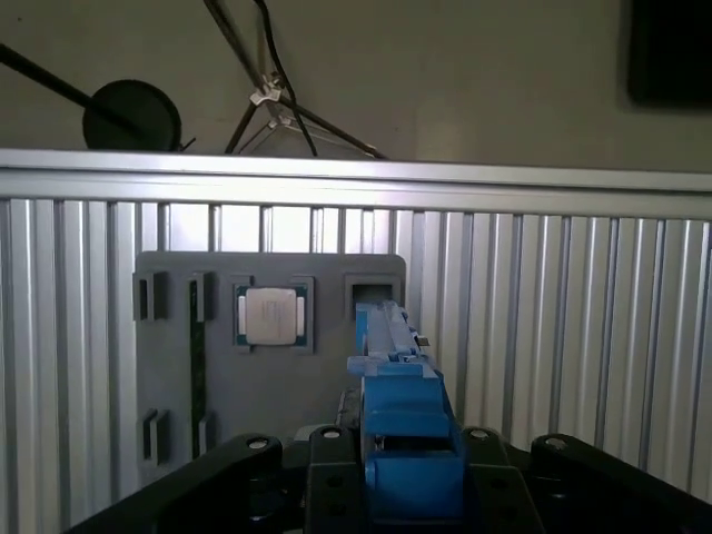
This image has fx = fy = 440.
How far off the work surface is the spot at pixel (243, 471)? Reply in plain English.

Its height is 249mm.

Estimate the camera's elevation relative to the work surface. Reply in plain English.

It's 350mm up.

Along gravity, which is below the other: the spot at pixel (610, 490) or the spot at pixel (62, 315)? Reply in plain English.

The spot at pixel (62, 315) is lower.

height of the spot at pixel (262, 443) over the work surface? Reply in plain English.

It's 241mm up.

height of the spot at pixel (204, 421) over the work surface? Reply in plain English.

It's 15mm up.

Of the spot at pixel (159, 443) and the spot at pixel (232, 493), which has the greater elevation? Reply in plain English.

It's the spot at pixel (232, 493).

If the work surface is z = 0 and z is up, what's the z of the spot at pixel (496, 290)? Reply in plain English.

Its height is 0mm.

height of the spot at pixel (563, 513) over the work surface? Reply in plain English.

It's 248mm up.

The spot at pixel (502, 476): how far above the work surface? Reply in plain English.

It's 262mm up.

